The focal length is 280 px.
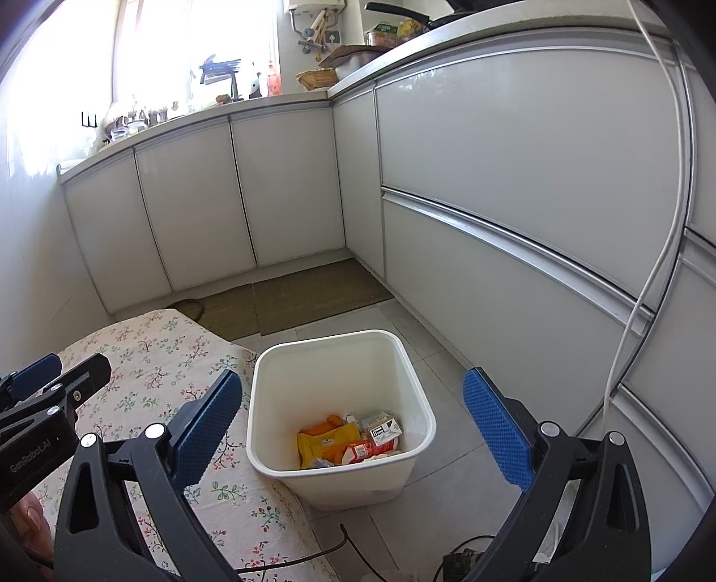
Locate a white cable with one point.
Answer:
(658, 267)

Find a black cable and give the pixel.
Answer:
[311, 557]

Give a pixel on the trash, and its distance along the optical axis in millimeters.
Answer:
(349,438), 476 millimeters

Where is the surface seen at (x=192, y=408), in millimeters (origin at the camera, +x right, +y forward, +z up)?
(-54, 76, -38)

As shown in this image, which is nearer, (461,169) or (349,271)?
(461,169)

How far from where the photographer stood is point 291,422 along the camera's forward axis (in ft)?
1.556

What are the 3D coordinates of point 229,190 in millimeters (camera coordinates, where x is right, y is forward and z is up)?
(-472, 936, 406)

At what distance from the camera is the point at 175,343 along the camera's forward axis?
0.454 metres

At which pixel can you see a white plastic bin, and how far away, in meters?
(340, 344), 0.441 meters

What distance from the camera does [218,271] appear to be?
1.069 m

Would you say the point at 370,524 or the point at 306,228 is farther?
the point at 306,228

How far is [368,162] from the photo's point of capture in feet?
2.592

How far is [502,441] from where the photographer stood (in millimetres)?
71

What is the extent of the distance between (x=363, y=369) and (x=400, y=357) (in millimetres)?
92

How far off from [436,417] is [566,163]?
21.99 inches

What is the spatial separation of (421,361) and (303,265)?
2.360 ft

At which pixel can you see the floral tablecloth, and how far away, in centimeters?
[147,349], 43.1 centimeters

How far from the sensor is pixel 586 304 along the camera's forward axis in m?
0.269

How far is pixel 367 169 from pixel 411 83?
357mm

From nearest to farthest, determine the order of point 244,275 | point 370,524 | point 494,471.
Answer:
point 370,524 → point 494,471 → point 244,275

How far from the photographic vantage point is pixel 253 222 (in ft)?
3.392

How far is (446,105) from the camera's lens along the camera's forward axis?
0.408 metres
